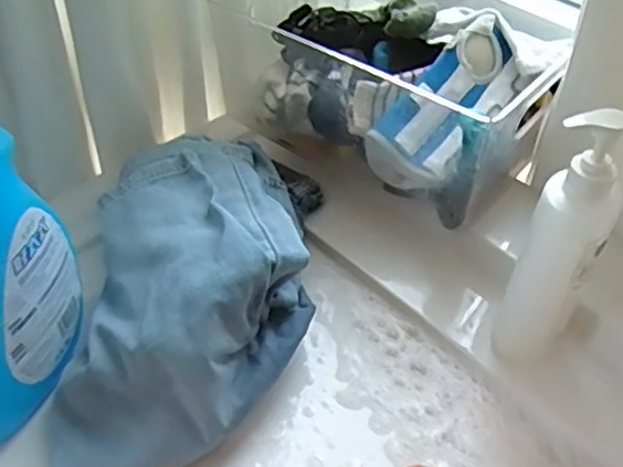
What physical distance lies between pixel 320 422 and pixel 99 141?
41.7 centimetres

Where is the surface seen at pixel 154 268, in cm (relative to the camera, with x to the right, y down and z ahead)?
(-13.3, 2.9, 57.7)

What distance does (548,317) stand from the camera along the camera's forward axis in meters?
0.569

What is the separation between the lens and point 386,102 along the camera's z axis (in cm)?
67.4

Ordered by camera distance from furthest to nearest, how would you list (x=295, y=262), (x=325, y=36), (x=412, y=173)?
1. (x=325, y=36)
2. (x=412, y=173)
3. (x=295, y=262)

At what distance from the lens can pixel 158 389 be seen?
20.21 inches

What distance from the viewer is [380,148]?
2.176 feet

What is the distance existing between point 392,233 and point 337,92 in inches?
6.75

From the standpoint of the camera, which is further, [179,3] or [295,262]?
[179,3]

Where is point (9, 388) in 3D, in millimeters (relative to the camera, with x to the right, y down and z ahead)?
(-241, 123, 545)

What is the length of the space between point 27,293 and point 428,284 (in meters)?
0.419

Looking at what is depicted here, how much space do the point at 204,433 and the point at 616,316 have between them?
371mm

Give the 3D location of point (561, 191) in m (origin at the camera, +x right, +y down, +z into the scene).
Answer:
(0.182, -0.031, 0.505)

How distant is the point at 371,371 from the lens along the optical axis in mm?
610

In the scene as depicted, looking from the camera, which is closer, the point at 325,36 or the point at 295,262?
the point at 295,262

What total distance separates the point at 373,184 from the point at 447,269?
124 mm

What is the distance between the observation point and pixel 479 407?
1.932 ft

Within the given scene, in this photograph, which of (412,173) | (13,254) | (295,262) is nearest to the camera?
(13,254)

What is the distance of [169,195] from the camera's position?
0.648m

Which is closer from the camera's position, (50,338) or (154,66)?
(50,338)

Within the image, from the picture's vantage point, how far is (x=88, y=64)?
699mm

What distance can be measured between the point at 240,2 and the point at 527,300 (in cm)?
44.3

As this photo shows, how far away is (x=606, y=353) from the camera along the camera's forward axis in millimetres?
648
